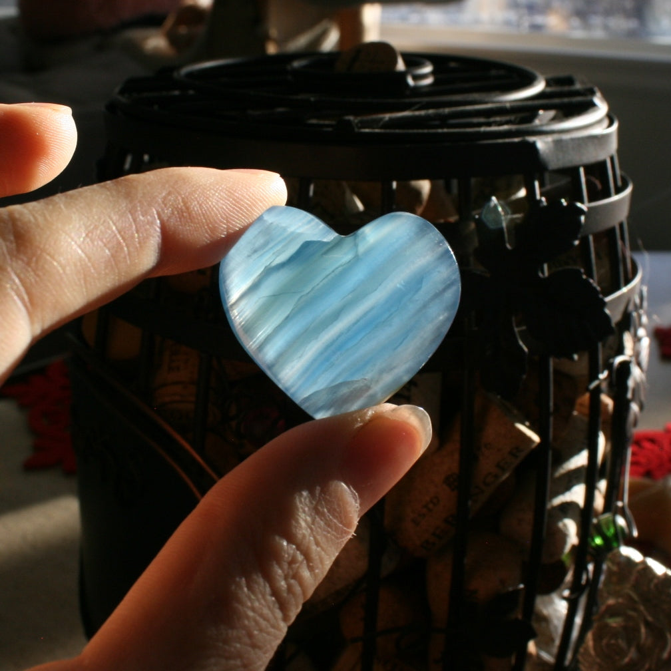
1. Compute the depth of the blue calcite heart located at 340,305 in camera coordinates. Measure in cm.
approximately 22 centimeters
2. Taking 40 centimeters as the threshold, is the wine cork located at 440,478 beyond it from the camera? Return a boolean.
false
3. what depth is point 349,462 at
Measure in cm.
approximately 20 centimeters
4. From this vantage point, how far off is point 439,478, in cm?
approximately 28 centimeters
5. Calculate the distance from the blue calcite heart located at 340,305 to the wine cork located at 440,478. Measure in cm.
approximately 7 centimeters
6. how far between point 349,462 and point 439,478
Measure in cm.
approximately 8 centimeters
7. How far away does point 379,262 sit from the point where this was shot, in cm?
approximately 22 centimeters
